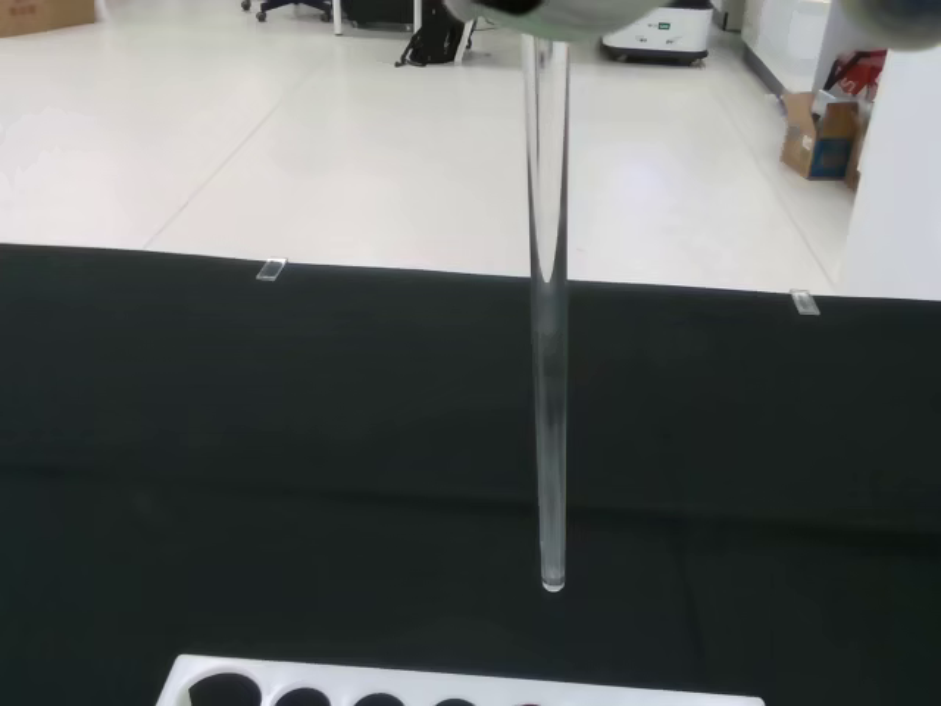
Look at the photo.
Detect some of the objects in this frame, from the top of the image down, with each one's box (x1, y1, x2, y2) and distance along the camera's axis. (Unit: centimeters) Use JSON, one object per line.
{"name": "black backpack", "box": [396, 0, 465, 68], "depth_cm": 434.5}
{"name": "white mobile robot", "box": [601, 0, 712, 65], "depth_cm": 462.5}
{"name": "cardboard box", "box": [781, 93, 859, 179], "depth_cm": 336.0}
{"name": "clear plastic clip", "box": [256, 259, 288, 282], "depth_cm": 86.9}
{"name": "clear plastic clip", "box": [790, 290, 820, 316], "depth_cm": 85.4}

